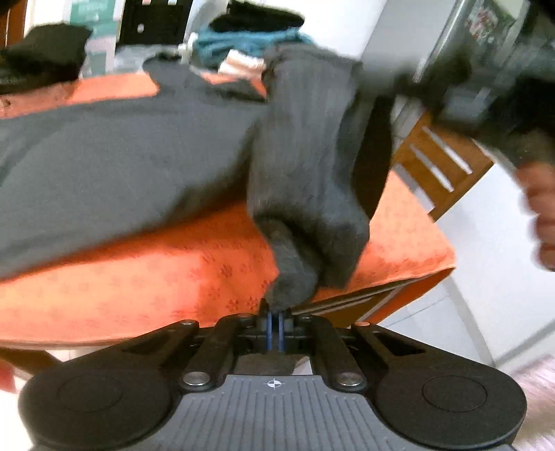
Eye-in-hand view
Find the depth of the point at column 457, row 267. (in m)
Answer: It's 1.361 m away.
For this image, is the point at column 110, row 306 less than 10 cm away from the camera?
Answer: No.
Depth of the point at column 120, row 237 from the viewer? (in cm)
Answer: The depth is 19.6 cm.
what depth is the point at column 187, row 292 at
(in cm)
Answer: About 18.9 cm from the camera.
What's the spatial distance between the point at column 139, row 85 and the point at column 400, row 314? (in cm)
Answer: I get 140.1 cm.
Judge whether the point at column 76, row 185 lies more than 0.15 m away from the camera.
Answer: Yes.
